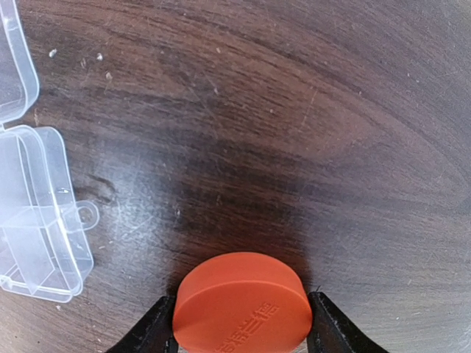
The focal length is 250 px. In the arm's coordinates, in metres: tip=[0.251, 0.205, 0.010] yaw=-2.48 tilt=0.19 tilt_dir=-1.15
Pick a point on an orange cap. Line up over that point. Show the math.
Orange cap: at (243, 303)
Spot straight below the gripper: (243, 308)
Offset right in the image ≈ -0.001 m
Offset up in the image ≈ 0.017 m
Image right, in the arm's axes = (cos(yaw), sin(yaw)) = (cos(-2.48), sin(-2.48)) = (-0.789, -0.614)
Image up, in the arm's axes = (-sin(yaw), cos(yaw)) = (0.614, -0.789)
Move = offset right · image right + offset up · image up = -0.001 · (-0.789, -0.614) + 0.017 · (0.614, -0.789) = (0.011, -0.013) m
Goal = tip + move = (0.251, 0.205) + (0.011, -0.013) = (0.262, 0.192) m
Distance to move = √(0.011² + (-0.013)²) = 0.017 m
Lined up before the move (within 0.02 m)? 0.017 < 0.02, so yes
